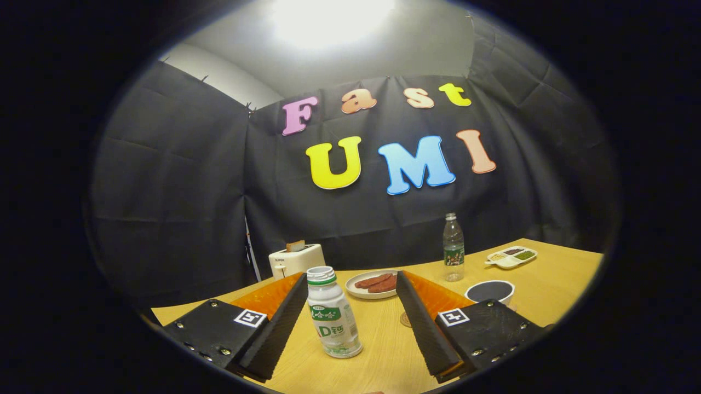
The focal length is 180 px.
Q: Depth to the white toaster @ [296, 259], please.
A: 49.3 cm
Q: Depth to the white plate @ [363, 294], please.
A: 38.9 cm
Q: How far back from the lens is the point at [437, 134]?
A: 79.6 cm
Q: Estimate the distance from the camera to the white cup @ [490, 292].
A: 17.2 cm
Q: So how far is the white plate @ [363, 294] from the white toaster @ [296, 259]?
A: 23.1 cm
